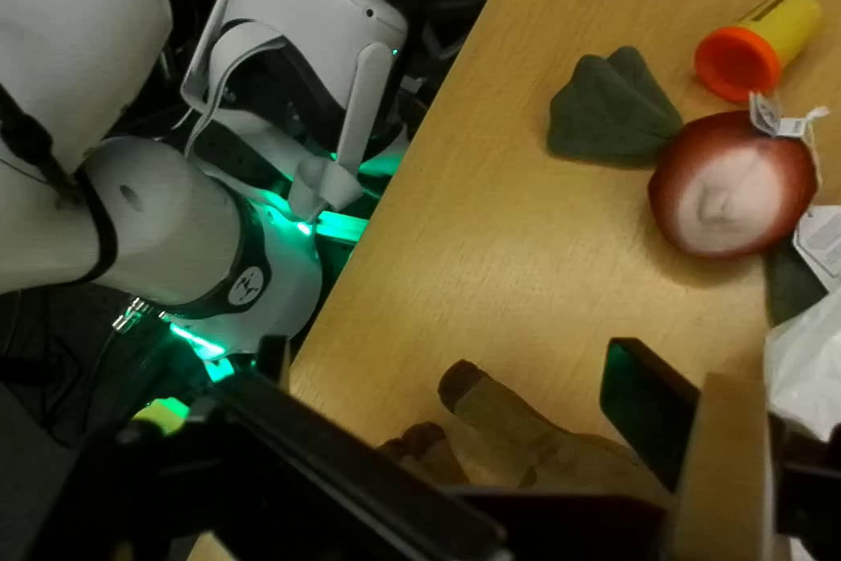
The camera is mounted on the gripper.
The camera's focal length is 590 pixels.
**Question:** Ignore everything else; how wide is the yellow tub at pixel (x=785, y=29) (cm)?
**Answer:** 4.4 cm

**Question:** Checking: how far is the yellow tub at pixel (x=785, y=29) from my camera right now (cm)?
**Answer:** 35.5 cm

